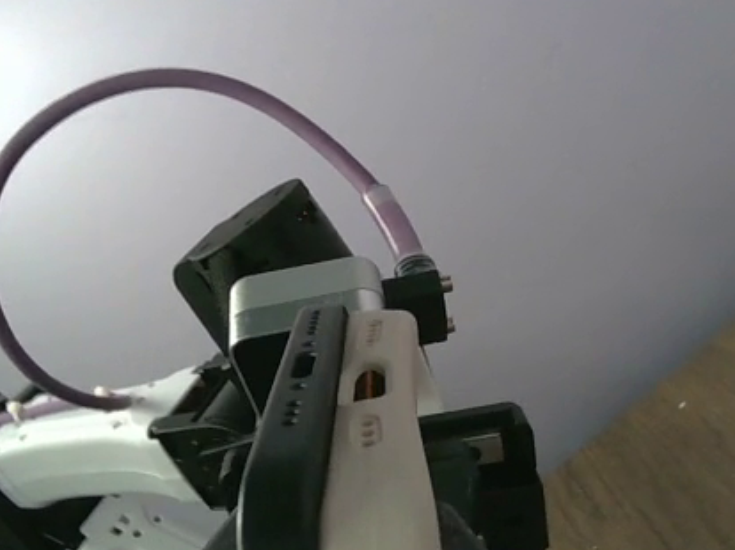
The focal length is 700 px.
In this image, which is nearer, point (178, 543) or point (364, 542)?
point (364, 542)

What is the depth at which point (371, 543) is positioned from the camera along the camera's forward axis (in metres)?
0.074

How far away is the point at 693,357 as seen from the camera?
2.217 feet

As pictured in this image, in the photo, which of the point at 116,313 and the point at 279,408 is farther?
the point at 116,313

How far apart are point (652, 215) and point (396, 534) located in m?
0.711

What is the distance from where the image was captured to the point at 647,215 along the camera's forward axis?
2.361ft

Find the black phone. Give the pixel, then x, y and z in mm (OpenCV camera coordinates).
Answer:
(290,542), at (-8, 28, 72)

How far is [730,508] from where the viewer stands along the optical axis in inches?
19.90

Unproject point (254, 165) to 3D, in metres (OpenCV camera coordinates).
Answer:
(-0.115, -0.111, 0.702)

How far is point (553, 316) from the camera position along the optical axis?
2.435 feet

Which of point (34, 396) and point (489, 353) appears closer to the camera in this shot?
point (34, 396)

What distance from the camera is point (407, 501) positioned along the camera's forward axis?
0.080 metres

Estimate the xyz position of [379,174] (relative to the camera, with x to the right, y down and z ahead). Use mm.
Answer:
(11, -101, 707)

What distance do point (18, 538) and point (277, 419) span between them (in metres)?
0.436

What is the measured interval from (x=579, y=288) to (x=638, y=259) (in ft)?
0.215

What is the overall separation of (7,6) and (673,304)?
0.737m

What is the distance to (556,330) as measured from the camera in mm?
746

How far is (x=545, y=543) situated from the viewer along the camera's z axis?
9.26 inches
